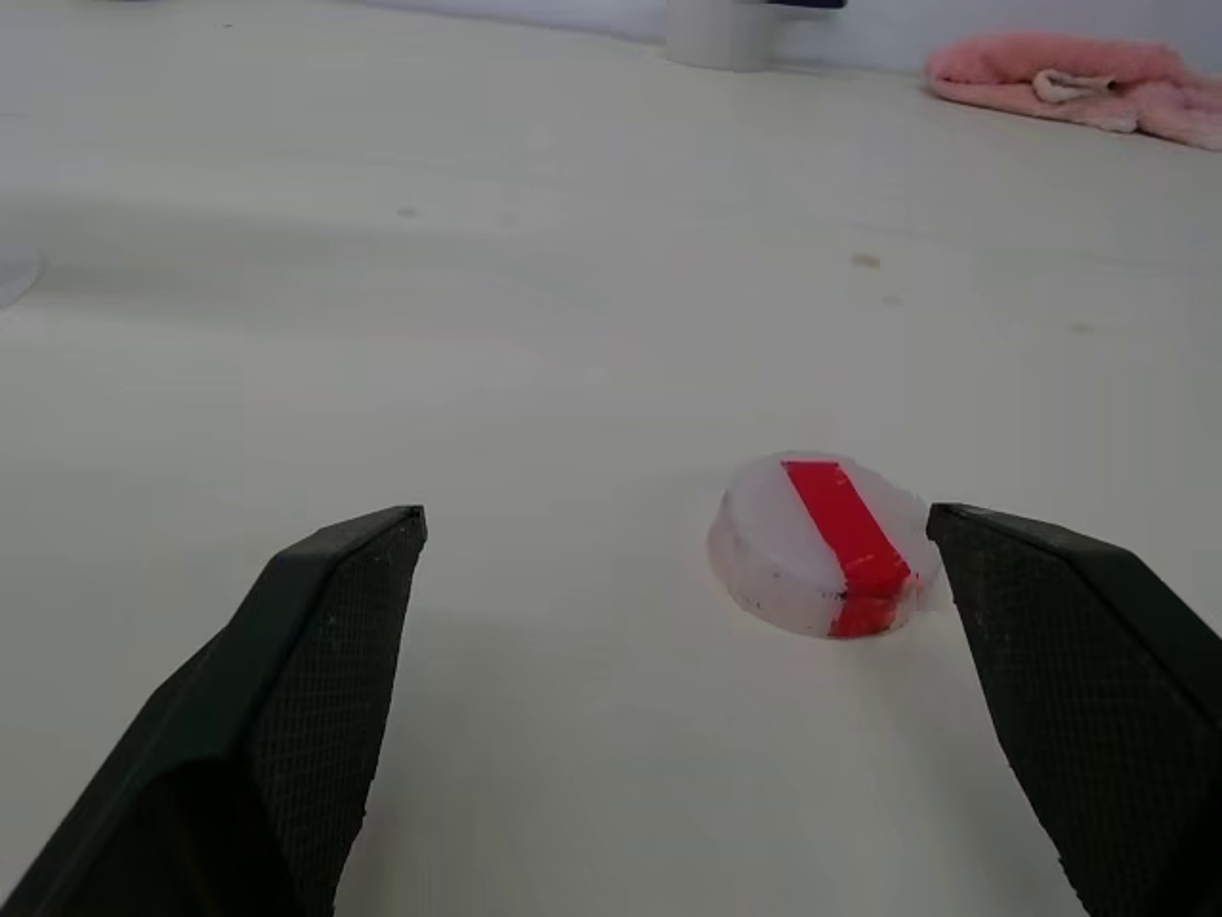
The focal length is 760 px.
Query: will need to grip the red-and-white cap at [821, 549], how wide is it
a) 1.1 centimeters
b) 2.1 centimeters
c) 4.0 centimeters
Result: c
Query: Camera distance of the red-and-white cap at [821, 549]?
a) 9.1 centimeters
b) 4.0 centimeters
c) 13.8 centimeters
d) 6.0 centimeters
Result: c
